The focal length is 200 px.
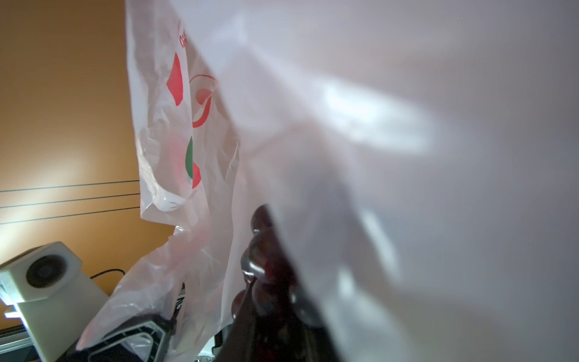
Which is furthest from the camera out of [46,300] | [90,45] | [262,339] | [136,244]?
[136,244]

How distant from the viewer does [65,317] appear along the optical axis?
153 mm

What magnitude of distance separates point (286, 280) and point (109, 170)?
0.587m

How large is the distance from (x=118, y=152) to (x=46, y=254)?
396mm

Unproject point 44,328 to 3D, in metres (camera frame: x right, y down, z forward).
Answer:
(-0.169, 0.100, 0.143)

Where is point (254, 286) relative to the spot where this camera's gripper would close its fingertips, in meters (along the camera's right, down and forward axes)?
(-0.011, -0.013, -0.021)

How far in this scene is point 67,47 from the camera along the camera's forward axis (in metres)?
0.376

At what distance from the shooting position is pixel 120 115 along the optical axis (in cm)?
44.7

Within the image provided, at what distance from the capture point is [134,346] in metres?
0.154

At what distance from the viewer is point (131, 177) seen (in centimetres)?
50.7

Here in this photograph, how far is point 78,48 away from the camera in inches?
15.06

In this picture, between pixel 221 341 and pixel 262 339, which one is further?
pixel 221 341

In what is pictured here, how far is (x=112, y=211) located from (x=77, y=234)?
9.7 centimetres

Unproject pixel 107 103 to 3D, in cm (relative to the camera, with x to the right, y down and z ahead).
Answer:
(-37.4, -14.5, 43.1)

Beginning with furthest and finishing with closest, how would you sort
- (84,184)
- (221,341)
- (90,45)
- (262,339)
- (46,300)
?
(84,184), (90,45), (221,341), (46,300), (262,339)

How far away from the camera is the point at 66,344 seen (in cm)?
15.0

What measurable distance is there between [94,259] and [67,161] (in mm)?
272

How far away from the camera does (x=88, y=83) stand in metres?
0.407

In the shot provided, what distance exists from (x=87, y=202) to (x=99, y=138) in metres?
0.160

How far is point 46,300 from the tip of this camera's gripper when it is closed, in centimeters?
18.3

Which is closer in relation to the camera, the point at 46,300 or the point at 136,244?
the point at 46,300

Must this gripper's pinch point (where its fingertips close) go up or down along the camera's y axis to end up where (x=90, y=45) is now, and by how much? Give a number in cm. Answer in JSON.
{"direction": "up", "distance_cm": 28.6}

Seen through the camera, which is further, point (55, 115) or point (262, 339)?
point (55, 115)

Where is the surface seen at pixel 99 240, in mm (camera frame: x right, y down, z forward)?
(-491, 160, 542)

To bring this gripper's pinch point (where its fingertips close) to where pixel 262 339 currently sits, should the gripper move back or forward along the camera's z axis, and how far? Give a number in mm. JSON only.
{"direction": "back", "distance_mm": 27}

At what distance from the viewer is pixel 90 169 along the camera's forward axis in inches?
18.44
